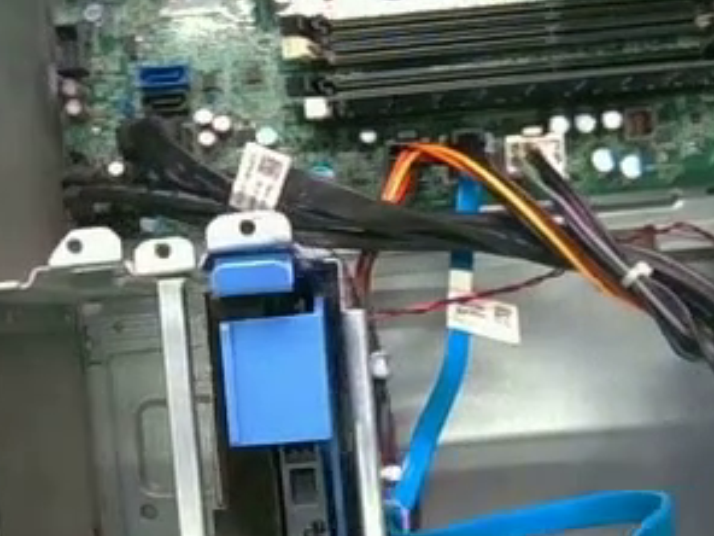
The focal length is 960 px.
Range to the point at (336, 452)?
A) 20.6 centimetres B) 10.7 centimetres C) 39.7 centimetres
A) 20.6 centimetres
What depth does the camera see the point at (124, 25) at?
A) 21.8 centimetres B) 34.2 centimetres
B) 34.2 centimetres
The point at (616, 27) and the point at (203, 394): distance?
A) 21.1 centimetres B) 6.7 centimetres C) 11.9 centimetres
A) 21.1 centimetres
